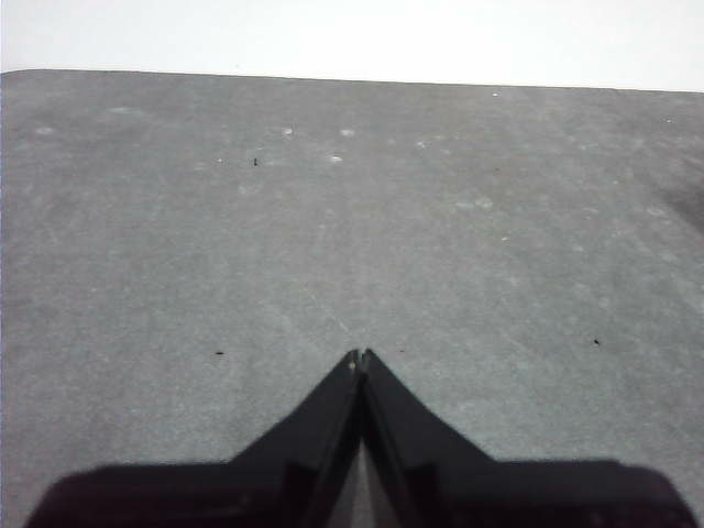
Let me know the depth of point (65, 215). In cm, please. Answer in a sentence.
The range from the camera to point (65, 215) is 37.4 centimetres.
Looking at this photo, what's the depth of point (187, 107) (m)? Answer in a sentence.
The camera sees point (187, 107) at a depth of 0.576 metres.
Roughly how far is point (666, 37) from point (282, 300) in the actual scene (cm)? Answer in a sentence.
The Euclidean distance from point (666, 37) to point (282, 300) measures 73.2 centimetres.
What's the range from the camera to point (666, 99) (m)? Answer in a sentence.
Point (666, 99) lies at roughly 0.730 metres from the camera.
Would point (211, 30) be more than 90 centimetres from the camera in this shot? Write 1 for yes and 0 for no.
0
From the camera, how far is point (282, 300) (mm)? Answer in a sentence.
From the lens, point (282, 300) is about 311 millimetres away.
